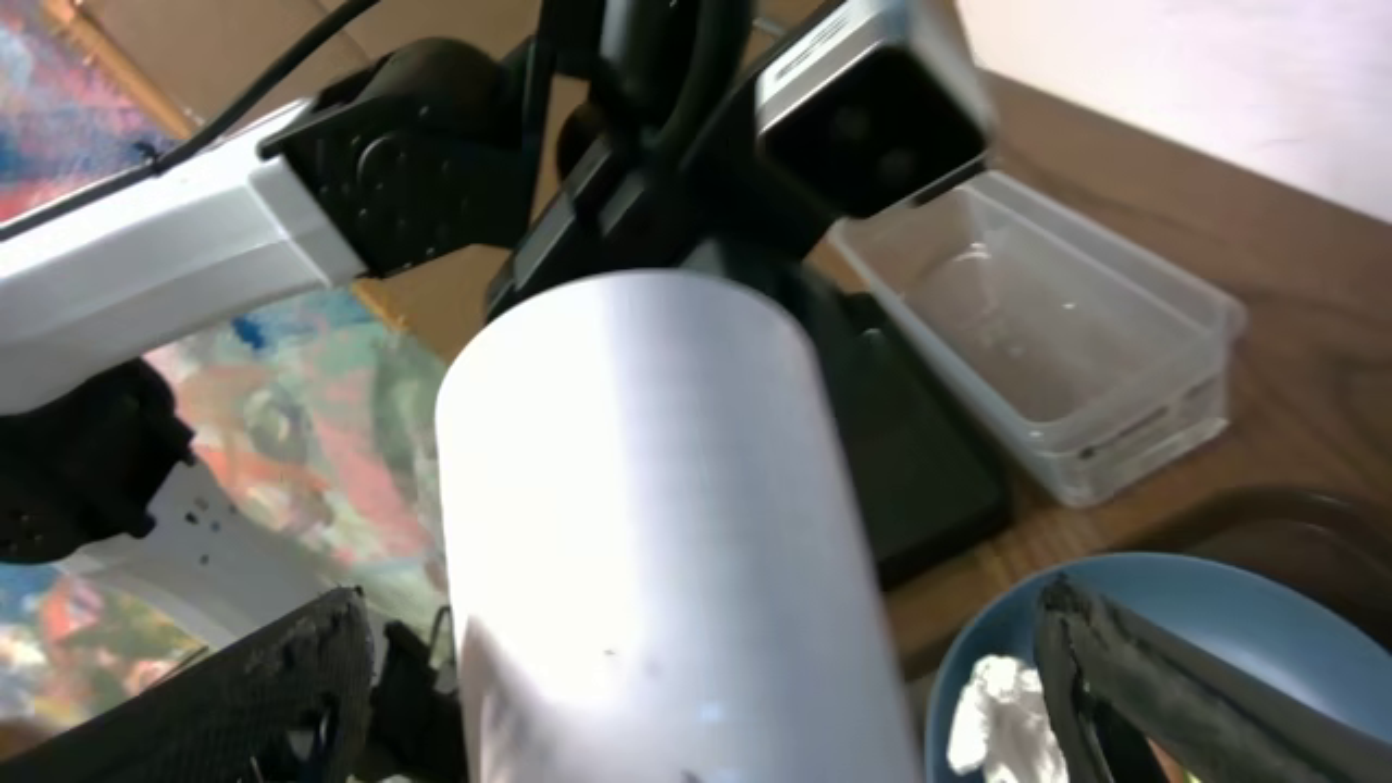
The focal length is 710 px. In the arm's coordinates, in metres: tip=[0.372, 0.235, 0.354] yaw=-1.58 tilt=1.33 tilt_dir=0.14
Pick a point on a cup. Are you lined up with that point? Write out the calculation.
Cup: at (651, 501)
Spot straight below the gripper: (687, 647)
Offset right in the picture: about 0.006 m (measured in the arm's xy plane; from this camera angle, the point appears left of the landing spot)
Offset up in the picture: about 0.010 m
Picture right, in the arm's axes = (cos(yaw), sin(yaw)) = (cos(-1.58), sin(-1.58)) = (-0.009, -1.000)
Picture up, in the arm's axes = (-sin(yaw), cos(yaw)) = (1.000, -0.009)
Move = offset right * picture right + offset up * picture up = 0.006 * (-0.009, -1.000) + 0.010 * (1.000, -0.009) = (0.010, -0.006) m
New position = tip + move = (0.372, 0.235) + (0.010, -0.006) = (0.382, 0.229) m
Distance to move = sqrt(0.010^2 + (-0.006)^2) = 0.012 m
Lined up (within 0.02 m)? 0.012 < 0.02, so yes
